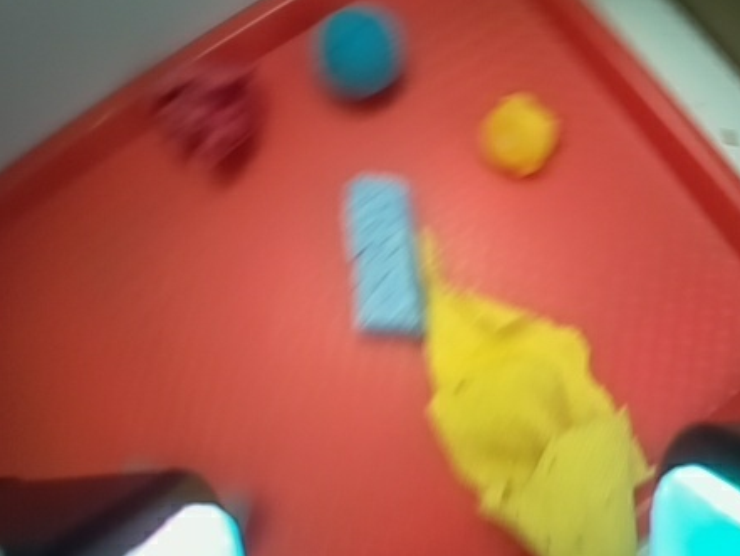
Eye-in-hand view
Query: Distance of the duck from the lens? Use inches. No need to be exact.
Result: 10
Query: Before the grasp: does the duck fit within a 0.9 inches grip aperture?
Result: Nope.
